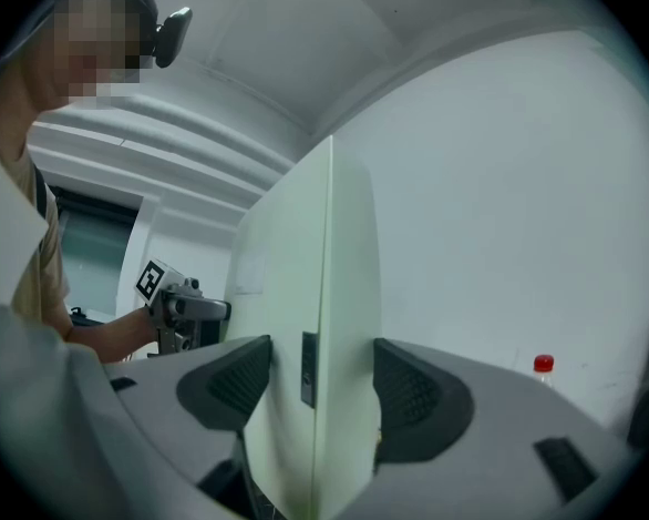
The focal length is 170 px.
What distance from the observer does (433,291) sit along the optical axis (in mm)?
479

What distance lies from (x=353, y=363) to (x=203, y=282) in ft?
3.968

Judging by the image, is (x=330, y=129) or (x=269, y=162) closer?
(x=269, y=162)

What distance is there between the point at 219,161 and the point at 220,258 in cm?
64.8

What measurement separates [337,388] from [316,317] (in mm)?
36

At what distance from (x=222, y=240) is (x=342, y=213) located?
1.254 metres

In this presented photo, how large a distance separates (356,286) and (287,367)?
60 millimetres

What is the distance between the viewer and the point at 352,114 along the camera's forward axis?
4.054ft

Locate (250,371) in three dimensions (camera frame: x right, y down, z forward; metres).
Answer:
(-0.036, 0.056, 0.070)

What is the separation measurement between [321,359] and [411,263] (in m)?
0.573

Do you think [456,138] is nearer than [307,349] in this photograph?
No

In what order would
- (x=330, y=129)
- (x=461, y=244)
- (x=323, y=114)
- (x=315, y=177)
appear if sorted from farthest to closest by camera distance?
(x=323, y=114) > (x=330, y=129) > (x=461, y=244) > (x=315, y=177)

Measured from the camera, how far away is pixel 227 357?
0.060 m

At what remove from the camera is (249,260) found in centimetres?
13.9

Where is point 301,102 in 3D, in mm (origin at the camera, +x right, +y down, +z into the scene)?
(-259, -1839, 1494)

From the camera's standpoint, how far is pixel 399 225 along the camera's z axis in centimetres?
61.5

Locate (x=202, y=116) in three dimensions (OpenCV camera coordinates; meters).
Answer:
(-0.617, -0.718, 0.560)

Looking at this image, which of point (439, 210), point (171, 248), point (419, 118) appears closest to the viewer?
point (439, 210)

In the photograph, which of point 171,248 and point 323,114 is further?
point 323,114

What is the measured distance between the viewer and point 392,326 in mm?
551

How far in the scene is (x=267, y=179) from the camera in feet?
3.385

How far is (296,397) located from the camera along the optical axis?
0.243 feet

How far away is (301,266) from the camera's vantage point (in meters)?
0.095
